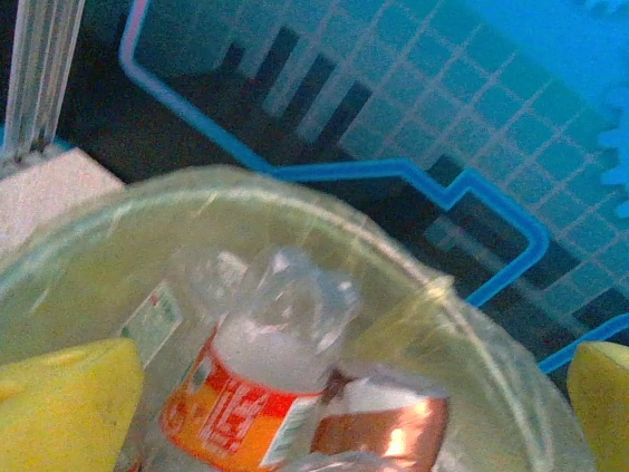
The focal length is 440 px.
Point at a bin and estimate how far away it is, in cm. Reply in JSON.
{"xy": [76, 281], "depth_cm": 17.7}
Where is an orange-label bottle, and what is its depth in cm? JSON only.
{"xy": [232, 422], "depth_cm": 16.9}
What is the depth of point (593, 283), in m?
0.43
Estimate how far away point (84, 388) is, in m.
0.08
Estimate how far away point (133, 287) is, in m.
0.23
